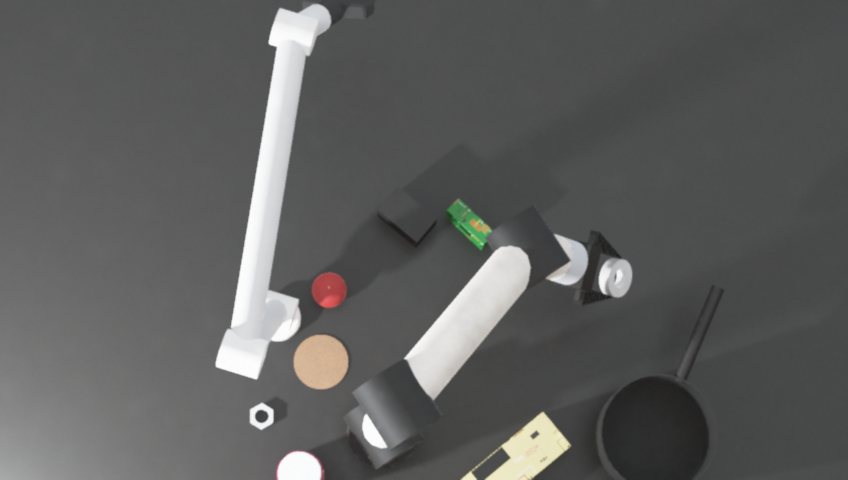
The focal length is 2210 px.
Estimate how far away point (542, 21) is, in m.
3.942
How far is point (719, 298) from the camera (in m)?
3.738
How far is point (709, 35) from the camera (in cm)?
394.6
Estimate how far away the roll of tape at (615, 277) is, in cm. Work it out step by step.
True span ≈ 6.4 cm
Opposite edges: (611, 295), (620, 259)
Span in pixels = sqrt((620 - 611)^2 + (295 - 259)^2) = 37 px
Distance = focal length * true span / span in pixels = 2210 * 6.4 / 37 = 382.3 cm
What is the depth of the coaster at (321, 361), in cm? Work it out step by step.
True span ≈ 9.2 cm
Opposite edges: (321, 335), (321, 388)
Span in pixels = 388 - 335 = 53 px
Distance = focal length * true span / span in pixels = 2210 * 9.2 / 53 = 383.6 cm
